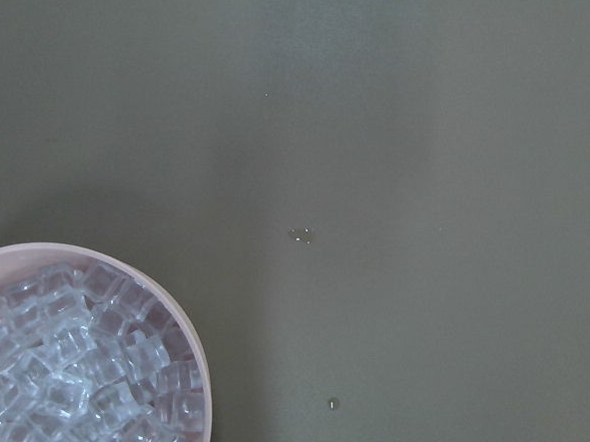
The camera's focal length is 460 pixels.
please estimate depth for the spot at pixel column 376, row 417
Approximately 14.3 inches.
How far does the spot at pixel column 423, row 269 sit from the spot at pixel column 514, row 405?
Approximately 5.1 inches.
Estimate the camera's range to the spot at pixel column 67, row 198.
Approximately 14.6 inches.
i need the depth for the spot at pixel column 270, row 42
Approximately 14.8 inches.
